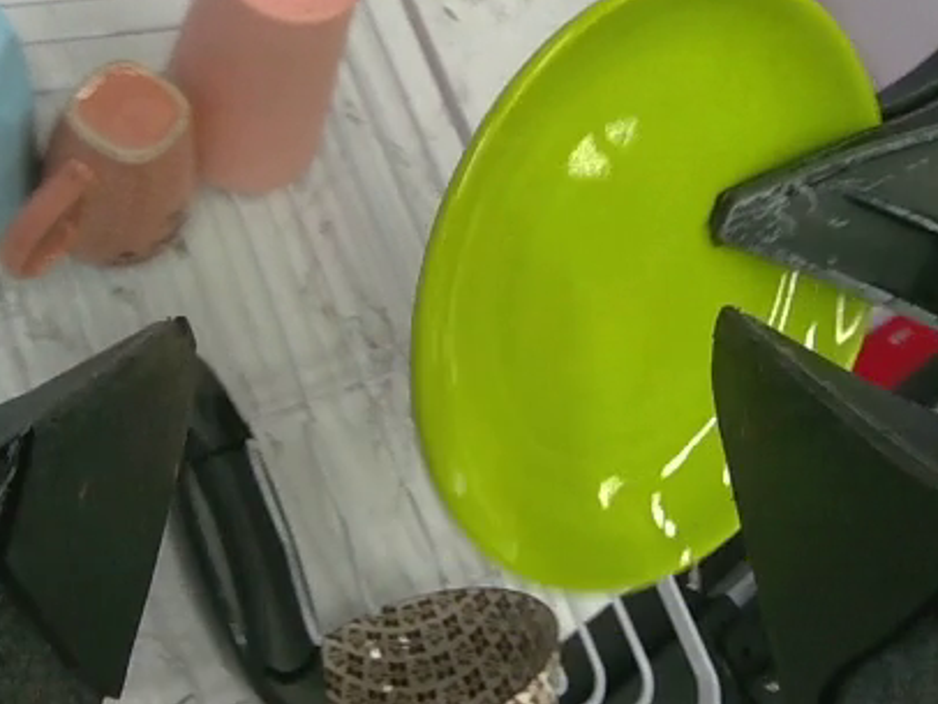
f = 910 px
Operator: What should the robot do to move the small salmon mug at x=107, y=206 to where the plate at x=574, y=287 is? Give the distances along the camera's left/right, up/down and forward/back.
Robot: 17.5 centimeters right, 2.3 centimeters down, 15.5 centimeters back.
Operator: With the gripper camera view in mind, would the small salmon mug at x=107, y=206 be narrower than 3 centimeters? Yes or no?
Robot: No.
